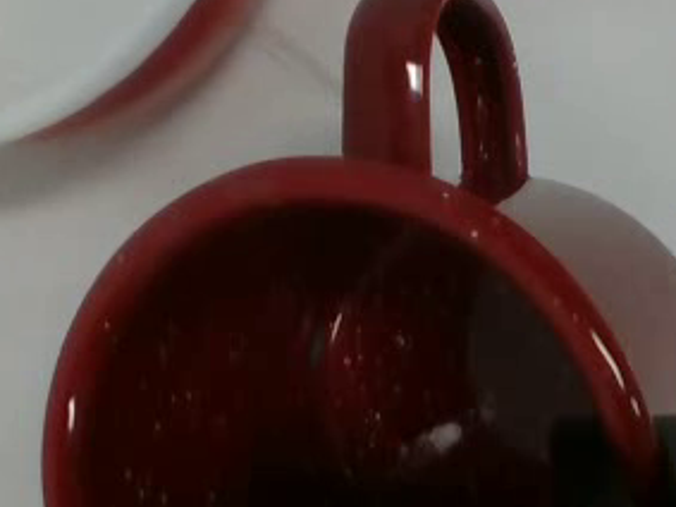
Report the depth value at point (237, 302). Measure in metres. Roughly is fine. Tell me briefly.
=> Close to 0.24 m.
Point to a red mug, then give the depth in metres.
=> (357, 407), 0.27 m
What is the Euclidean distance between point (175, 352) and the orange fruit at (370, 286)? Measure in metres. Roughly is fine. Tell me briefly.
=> The camera can't see the orange fruit from here.
